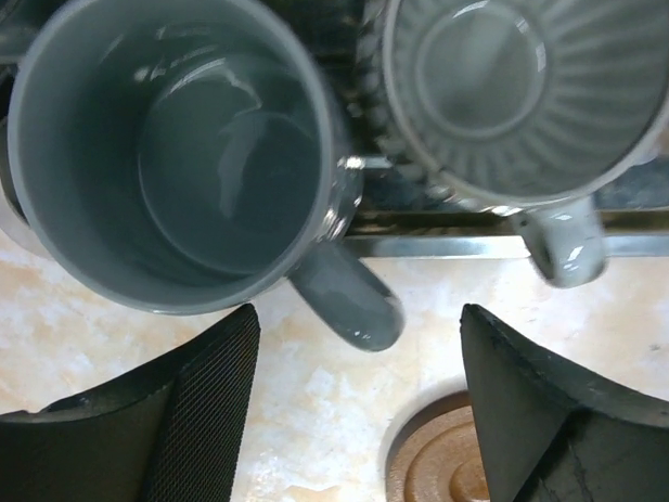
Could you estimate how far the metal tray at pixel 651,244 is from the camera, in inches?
8.1 inches.
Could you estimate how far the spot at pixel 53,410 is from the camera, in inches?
2.9 inches.
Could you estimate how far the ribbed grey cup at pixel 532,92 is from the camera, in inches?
7.6 inches.
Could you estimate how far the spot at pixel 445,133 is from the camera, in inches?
7.9 inches.
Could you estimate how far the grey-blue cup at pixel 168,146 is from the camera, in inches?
7.7 inches.
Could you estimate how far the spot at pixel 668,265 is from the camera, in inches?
8.5 inches.
